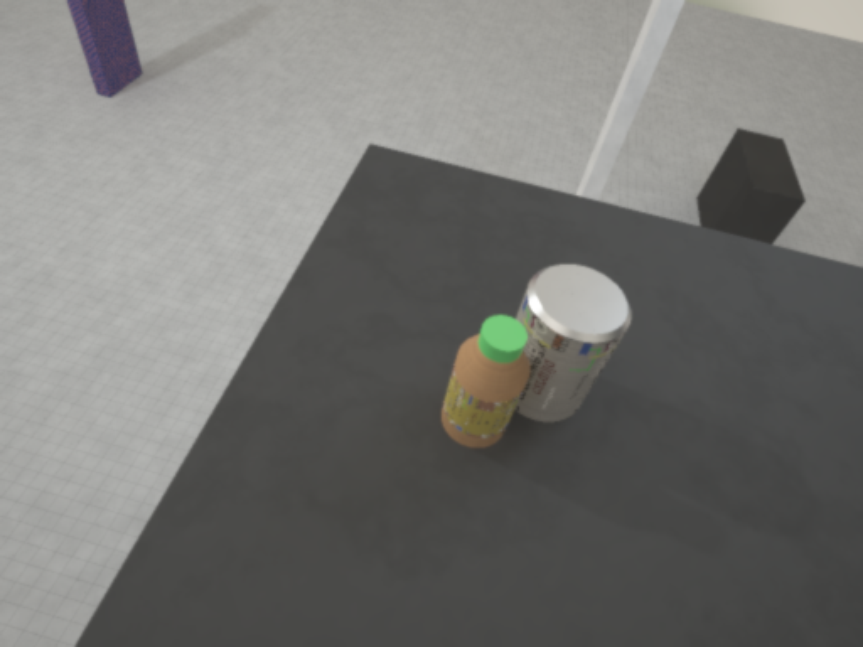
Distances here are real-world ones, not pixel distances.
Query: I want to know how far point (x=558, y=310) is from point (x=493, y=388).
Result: 6.9 centimeters
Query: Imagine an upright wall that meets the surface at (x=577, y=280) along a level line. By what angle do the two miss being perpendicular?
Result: 0°
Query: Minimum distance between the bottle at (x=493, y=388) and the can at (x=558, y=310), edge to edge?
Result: 0.4 centimeters
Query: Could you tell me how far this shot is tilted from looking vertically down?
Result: 41°
